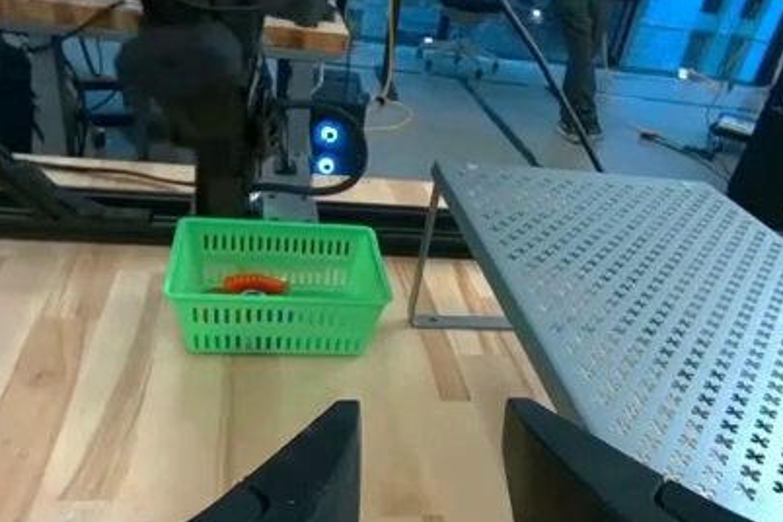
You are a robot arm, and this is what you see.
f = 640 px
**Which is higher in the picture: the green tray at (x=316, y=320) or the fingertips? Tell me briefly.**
The green tray at (x=316, y=320) is higher in the picture.

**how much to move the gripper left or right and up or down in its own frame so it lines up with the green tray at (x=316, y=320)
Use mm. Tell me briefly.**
Move 58 mm left and 94 mm down.

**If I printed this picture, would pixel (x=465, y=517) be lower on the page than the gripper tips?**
Yes.

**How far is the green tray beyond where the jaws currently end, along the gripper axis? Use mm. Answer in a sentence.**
In the pointing direction, the distance still to close between the jaws and the green tray is 320 mm.

